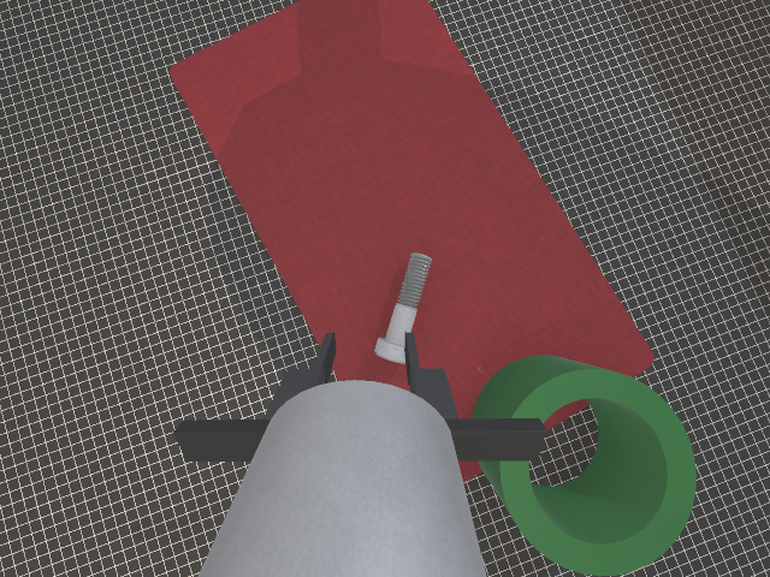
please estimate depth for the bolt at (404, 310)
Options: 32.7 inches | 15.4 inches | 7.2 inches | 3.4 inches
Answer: 7.2 inches
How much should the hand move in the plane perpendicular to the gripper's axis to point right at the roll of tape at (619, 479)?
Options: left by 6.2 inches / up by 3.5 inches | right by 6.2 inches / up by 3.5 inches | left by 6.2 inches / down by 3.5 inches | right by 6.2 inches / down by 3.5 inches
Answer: right by 6.2 inches / down by 3.5 inches
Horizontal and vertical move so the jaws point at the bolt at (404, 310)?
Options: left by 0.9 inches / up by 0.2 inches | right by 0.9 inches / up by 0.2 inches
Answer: right by 0.9 inches / up by 0.2 inches
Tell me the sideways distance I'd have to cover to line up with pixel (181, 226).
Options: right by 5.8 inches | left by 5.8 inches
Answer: left by 5.8 inches
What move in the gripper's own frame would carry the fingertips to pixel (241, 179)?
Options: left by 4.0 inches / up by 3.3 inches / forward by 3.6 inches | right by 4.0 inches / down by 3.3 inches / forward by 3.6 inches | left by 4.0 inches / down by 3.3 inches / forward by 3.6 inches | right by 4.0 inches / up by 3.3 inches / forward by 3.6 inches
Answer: left by 4.0 inches / up by 3.3 inches / forward by 3.6 inches
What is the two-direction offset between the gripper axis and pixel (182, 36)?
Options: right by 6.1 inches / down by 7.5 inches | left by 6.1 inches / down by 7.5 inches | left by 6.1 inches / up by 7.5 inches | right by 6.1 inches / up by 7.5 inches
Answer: left by 6.1 inches / up by 7.5 inches
